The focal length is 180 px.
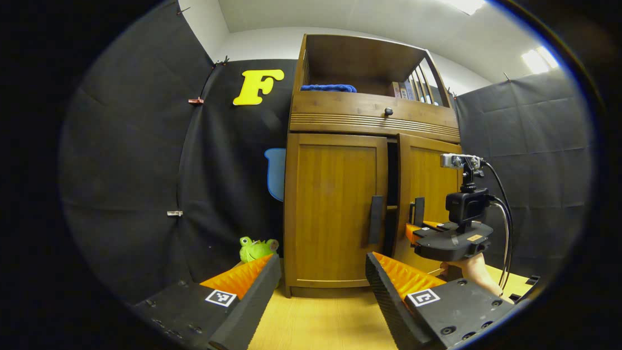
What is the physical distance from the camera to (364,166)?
46.7 cm

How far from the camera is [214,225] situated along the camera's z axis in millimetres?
837

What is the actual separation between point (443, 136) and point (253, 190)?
0.890 m

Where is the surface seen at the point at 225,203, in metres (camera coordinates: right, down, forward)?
(-0.460, 0.172, 0.871)

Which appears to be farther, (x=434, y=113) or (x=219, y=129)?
(x=219, y=129)

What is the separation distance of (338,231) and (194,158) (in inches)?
33.61

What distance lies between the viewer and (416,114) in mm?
465

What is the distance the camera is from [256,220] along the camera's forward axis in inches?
35.24

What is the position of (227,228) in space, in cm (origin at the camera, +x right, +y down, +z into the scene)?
(-45.7, 32.9, 86.1)

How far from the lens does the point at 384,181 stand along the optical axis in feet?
1.511

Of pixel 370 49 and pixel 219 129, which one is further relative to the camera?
pixel 219 129

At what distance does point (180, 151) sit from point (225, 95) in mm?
475

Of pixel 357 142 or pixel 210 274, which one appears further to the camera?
pixel 210 274

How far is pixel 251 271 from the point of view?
0.113 meters

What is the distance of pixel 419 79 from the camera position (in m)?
0.703

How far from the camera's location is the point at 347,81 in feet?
2.878

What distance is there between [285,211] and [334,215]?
13.4 centimetres

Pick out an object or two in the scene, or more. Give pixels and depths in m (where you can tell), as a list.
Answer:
- wooden floor (323, 337)
- green plush toy (256, 247): 0.564 m
- shoe cabinet (371, 117): 0.474 m
- blue cloth (328, 88): 0.544 m
